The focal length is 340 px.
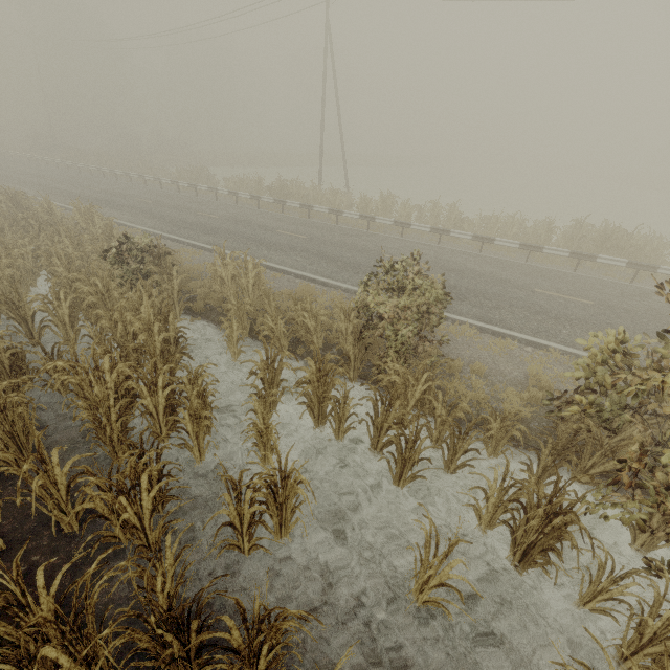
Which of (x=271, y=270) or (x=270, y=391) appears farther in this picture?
(x=271, y=270)

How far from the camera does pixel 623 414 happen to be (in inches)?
188

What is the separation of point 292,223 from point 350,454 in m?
15.0

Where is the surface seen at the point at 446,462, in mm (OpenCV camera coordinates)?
(1934, 2207, 5812)

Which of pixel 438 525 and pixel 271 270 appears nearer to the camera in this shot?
pixel 438 525

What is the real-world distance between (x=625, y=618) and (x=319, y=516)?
4157 mm

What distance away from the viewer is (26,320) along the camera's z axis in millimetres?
7984

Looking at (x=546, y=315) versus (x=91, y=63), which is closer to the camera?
(x=546, y=315)

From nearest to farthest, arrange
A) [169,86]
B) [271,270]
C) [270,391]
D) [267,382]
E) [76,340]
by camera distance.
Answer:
[270,391]
[267,382]
[76,340]
[271,270]
[169,86]

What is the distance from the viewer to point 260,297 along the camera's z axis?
9633 millimetres

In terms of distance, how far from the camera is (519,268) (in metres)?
14.0

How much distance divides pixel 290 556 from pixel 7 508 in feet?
13.8

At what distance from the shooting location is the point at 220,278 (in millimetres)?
10055

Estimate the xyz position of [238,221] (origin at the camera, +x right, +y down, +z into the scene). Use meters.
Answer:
(-5.19, -6.09, 17.95)

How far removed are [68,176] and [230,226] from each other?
2153cm

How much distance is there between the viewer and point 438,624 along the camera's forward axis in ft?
13.5

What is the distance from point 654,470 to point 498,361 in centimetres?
393

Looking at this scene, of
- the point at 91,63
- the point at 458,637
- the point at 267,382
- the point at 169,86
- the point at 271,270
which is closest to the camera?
the point at 458,637

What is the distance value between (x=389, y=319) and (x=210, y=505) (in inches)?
193

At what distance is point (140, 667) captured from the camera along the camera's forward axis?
11.7 ft

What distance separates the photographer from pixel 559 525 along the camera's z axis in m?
3.93

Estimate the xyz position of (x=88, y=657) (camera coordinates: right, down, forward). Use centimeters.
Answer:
(-219, 287, 297)

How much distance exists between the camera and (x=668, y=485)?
4.19 m
